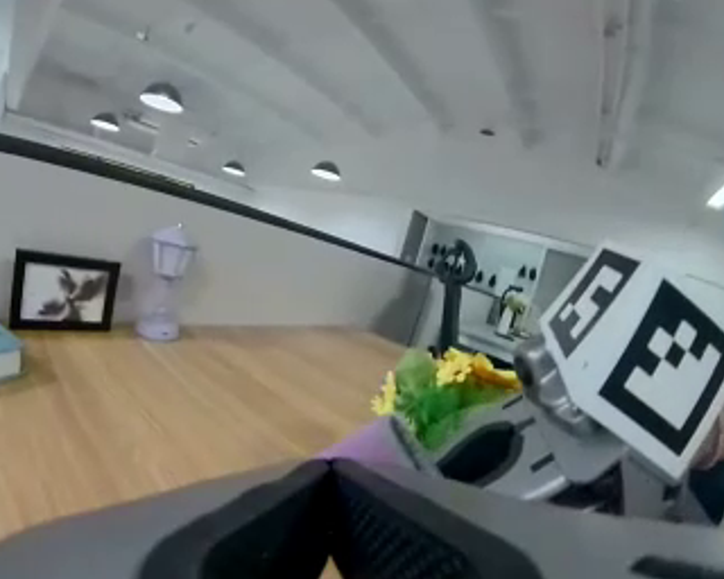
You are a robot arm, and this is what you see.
Tell me which of the spot at (161, 55) and the small white lamp at (168, 283) sits nearer to the lens. Use a full sentence. For the spot at (161, 55) versus the small white lamp at (168, 283), closer to the camera is the small white lamp at (168, 283).
How far into the scene is the spot at (455, 30), counting from the camera (inches)? Use a full sentence. Seen from the camera, the spot at (455, 30) lies at a depth of 124.2 inches.
Where along the depth axis is the spot at (519, 444), counting from the camera (inches)? Use a full sentence. By my estimate, the spot at (519, 444) is 6.2 inches from the camera.
